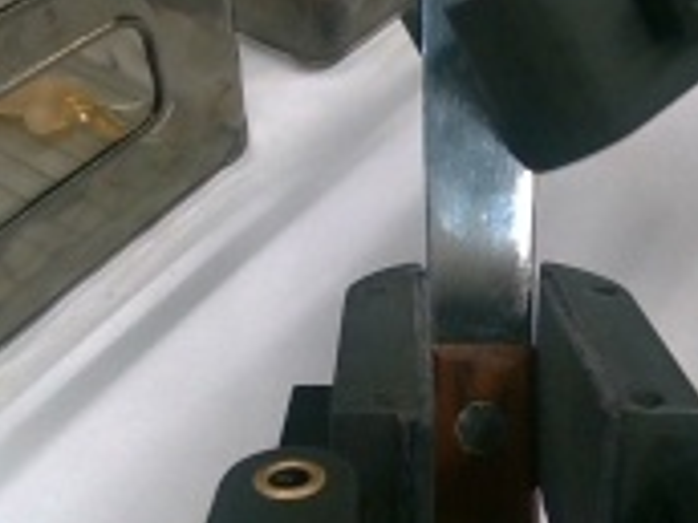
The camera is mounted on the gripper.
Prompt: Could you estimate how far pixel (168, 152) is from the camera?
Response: 0.237 meters

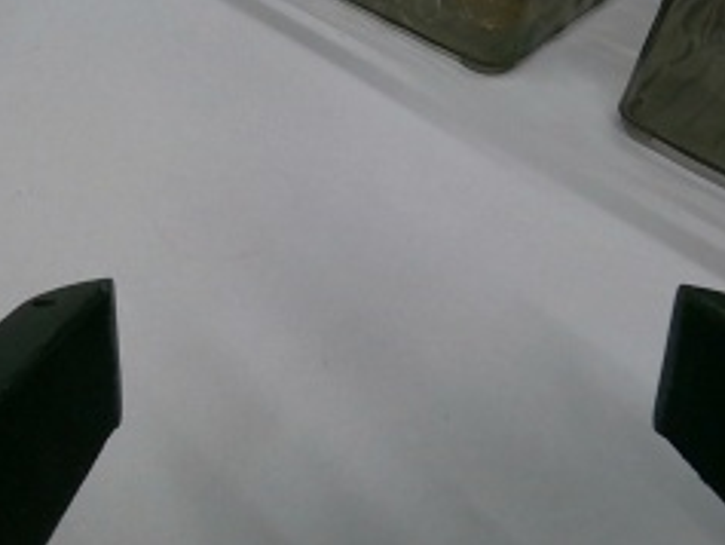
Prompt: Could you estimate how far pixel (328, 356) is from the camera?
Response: 0.153 meters

